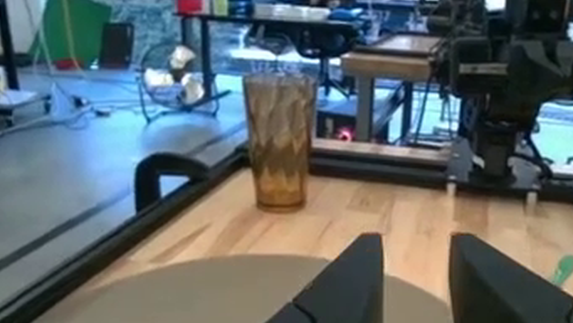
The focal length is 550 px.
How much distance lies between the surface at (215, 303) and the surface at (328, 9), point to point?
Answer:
about 3.53 m
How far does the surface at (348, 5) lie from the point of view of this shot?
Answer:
about 3.86 m
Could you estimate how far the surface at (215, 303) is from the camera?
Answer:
about 0.48 m
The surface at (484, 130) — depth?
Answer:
about 0.70 m
